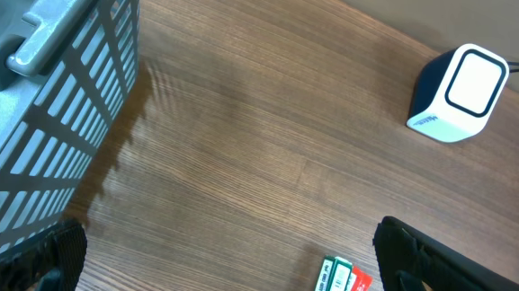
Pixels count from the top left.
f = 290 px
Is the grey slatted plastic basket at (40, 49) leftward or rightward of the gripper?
Left!

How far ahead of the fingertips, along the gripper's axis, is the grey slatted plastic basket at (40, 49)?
It's 5.0 centimeters.

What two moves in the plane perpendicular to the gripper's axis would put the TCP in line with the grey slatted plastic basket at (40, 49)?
Go 7.7 centimeters to the left and 5.0 centimeters up.

